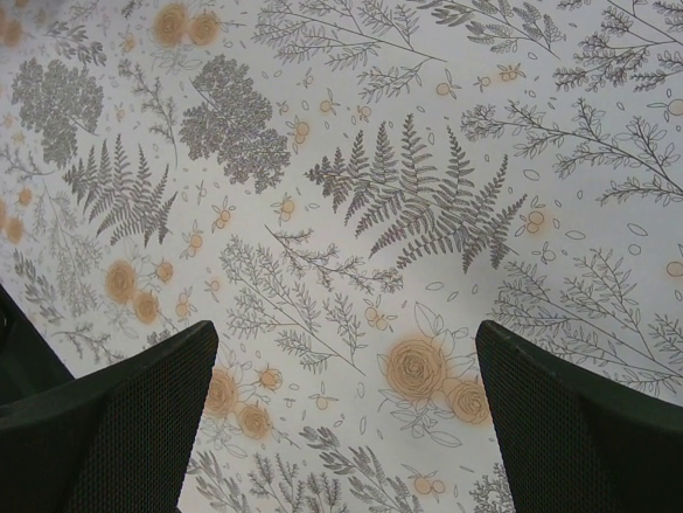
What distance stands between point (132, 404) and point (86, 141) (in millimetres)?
446

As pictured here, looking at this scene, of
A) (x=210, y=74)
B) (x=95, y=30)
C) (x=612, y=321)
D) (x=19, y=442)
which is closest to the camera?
(x=19, y=442)

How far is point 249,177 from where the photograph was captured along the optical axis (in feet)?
1.22

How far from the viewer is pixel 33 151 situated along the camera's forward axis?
1.629 feet

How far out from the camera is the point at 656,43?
0.26 m

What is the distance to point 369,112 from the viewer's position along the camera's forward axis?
33.1cm

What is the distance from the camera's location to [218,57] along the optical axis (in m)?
0.39

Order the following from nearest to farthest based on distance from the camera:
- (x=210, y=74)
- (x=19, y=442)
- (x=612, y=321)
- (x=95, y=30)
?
(x=19, y=442) < (x=612, y=321) < (x=210, y=74) < (x=95, y=30)

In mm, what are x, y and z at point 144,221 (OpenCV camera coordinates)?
(-179, -32, 420)

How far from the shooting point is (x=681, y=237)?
24.7 cm

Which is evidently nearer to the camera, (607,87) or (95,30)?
(607,87)

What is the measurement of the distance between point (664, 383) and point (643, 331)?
0.03 meters

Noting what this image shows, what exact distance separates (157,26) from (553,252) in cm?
39.3

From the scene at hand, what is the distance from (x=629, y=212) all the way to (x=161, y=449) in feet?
0.87

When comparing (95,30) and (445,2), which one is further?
(95,30)

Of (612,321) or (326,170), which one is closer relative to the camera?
(612,321)

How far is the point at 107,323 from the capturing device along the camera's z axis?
17.12 inches

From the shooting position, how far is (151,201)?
1.370 ft

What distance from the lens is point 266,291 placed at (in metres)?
0.36

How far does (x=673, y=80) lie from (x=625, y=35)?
3.8cm

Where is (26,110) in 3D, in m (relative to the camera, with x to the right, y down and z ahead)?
(-0.343, -0.159, 0.505)

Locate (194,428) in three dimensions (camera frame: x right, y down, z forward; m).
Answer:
(-0.042, 0.049, 0.128)

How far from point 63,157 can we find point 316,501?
1.358 ft
